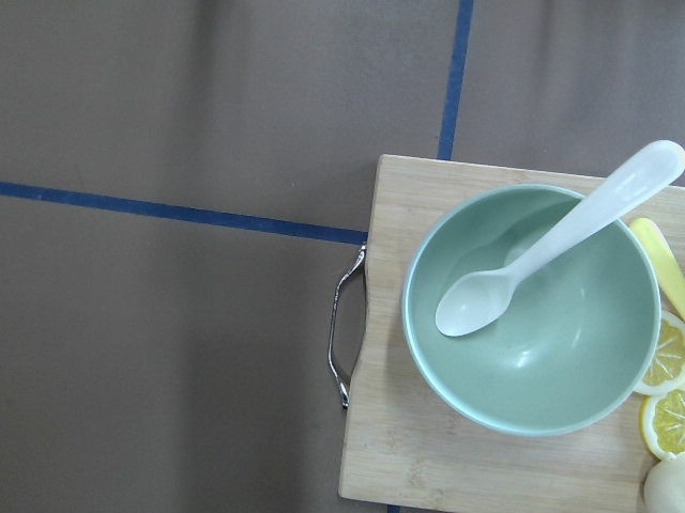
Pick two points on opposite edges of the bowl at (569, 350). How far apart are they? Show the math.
Real size ≈ 13.4 cm
Edges: (424, 240), (637, 381)
Size in pixels = √((637 − 424)² + (381 − 240)²) = 255 px
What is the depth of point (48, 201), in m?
0.363
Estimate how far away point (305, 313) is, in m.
0.357
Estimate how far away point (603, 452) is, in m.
0.334
